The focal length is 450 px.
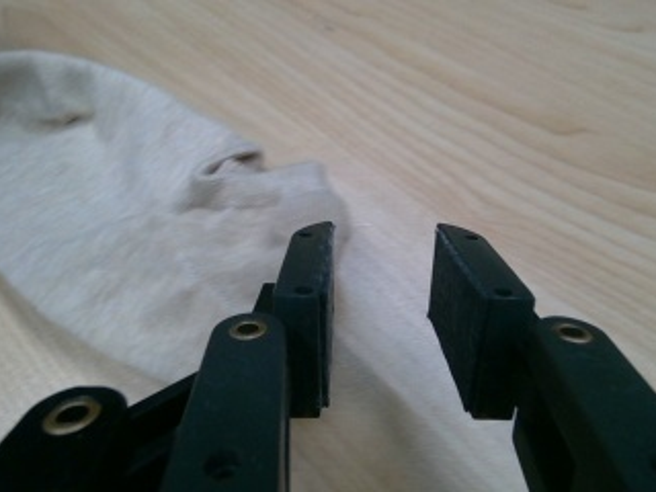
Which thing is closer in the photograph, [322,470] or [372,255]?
[322,470]

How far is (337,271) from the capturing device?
5.89 inches

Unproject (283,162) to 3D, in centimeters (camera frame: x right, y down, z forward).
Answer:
(-1.7, -3.3, 17.8)

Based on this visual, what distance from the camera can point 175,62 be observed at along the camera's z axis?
0.715 feet

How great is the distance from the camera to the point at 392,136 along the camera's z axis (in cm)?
18.6

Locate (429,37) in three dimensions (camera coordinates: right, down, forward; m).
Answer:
(0.053, -0.107, 0.227)

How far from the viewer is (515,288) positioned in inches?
2.88

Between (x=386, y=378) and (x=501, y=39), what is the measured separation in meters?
0.189

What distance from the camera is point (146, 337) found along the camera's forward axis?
121mm

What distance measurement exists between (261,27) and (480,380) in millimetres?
219

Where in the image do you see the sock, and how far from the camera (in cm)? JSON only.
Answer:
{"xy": [89, 224], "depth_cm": 15.7}

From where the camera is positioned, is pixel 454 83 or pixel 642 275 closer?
pixel 642 275

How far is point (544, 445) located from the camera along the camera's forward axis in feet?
0.210

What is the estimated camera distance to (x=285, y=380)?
61 millimetres

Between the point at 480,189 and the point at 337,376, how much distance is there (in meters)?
0.090

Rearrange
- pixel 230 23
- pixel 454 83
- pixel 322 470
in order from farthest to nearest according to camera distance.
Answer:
pixel 230 23, pixel 454 83, pixel 322 470

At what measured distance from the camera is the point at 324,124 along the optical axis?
0.191m

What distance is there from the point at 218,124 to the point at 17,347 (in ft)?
0.346
